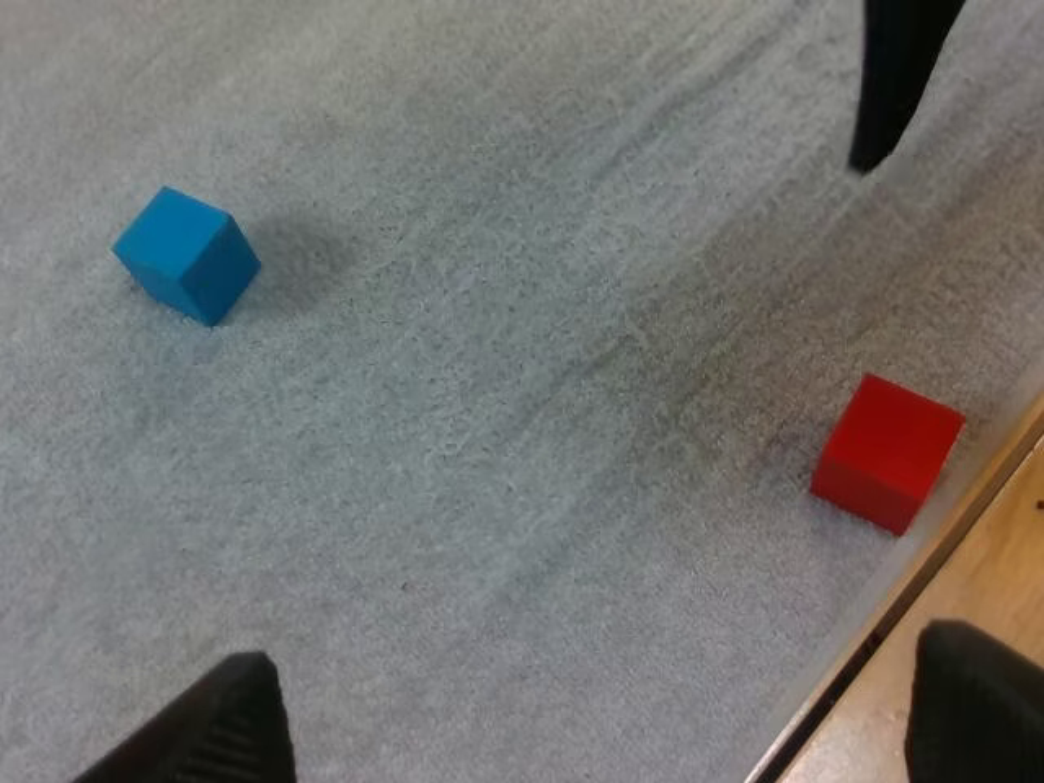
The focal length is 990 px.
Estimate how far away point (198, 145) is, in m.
0.52
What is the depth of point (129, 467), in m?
0.44
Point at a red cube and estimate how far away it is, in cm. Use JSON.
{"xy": [886, 451], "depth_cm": 36.7}
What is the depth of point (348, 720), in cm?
37.9
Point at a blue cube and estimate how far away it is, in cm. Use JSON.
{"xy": [188, 252], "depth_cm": 44.0}
